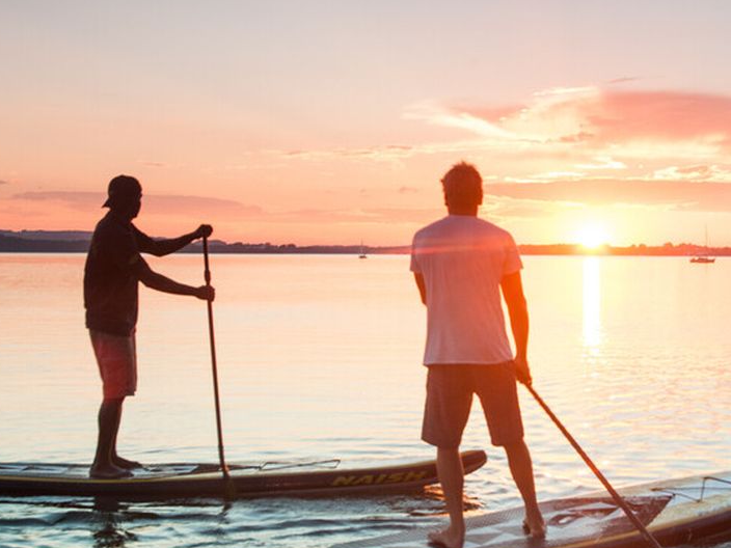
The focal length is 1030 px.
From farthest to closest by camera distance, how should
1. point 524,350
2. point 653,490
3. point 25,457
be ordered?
point 25,457 > point 653,490 > point 524,350

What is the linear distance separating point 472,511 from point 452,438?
11.2 feet

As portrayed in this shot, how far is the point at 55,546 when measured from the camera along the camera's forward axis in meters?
8.98

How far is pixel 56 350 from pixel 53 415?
1202cm

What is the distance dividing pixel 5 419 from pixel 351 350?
14106 millimetres

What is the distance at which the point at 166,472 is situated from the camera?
11134mm

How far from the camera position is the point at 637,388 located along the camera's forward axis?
2195cm

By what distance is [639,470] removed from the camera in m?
13.5

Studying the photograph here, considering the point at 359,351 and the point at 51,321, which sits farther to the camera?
the point at 51,321

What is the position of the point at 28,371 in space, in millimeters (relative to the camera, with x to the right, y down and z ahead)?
(-8134, 2349, 24811)

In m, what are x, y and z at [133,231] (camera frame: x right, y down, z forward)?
(-2.39, -0.43, 10.57)

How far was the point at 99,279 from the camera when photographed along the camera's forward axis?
33.9 ft

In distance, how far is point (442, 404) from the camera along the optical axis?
25.2 feet

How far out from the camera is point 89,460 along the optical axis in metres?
14.3

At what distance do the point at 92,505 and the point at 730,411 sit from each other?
12.5m

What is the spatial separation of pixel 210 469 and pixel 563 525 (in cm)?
427

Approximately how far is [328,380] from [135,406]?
5.17 m

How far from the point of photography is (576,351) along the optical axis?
31093 mm

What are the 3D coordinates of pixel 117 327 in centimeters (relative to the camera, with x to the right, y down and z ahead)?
(-251, 54, 1041)

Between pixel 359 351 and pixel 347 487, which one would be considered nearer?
pixel 347 487

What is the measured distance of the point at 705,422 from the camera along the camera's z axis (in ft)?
57.1

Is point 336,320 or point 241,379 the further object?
point 336,320

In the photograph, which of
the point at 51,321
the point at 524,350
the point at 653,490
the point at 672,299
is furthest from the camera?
the point at 672,299
